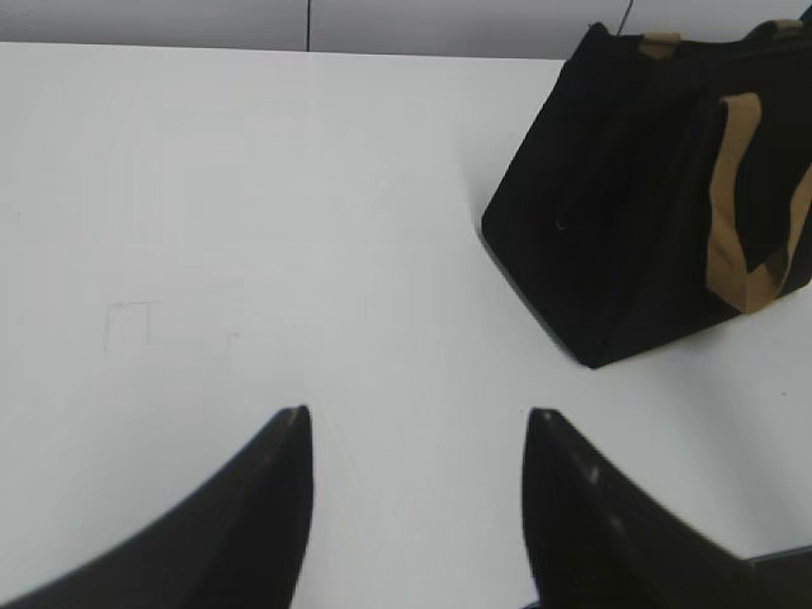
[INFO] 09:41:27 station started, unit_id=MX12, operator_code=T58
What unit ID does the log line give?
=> MX12
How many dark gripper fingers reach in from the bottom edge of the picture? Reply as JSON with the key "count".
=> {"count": 2}
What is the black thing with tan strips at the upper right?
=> It looks like a black fabric bag or pouch with tan straps or trim.
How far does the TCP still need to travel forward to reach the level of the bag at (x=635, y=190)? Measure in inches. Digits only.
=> 10.2
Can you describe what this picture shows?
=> A black fabric item with tan strips lies at the upper right of a mostly bare white surface, with two dark gripper fingers in the foreground.
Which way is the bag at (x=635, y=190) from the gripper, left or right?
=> right
